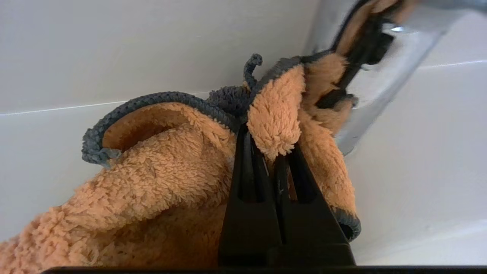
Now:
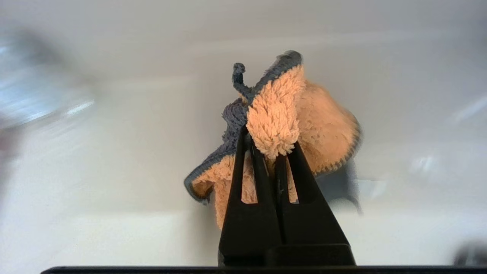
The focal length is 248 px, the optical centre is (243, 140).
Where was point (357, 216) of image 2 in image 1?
out of view
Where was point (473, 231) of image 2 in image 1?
out of view
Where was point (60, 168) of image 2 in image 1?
out of view
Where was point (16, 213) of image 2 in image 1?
out of view
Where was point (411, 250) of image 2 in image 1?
out of view
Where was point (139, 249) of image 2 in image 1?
out of view
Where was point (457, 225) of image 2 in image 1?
out of view
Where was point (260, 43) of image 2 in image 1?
out of view
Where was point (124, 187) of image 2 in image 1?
out of view
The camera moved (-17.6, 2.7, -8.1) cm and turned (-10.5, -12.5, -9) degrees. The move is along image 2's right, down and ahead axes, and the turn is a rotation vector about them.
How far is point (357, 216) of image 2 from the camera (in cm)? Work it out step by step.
Match in image 1: out of view, so can't triangulate
Depth by eye ≈ 29.5 cm
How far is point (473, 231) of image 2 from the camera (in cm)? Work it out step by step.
Match in image 1: out of view, so can't triangulate
Depth by eye ≈ 27.6 cm
